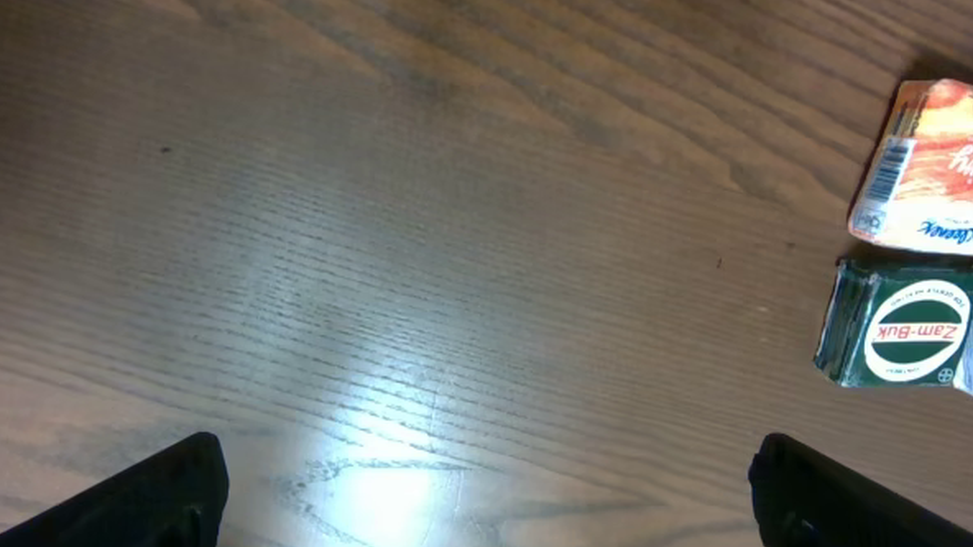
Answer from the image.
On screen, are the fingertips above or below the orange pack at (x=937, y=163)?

below

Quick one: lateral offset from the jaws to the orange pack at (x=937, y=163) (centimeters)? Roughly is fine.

right by 20 cm

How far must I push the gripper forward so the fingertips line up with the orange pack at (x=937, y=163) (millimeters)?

163 mm

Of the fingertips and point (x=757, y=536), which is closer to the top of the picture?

the fingertips

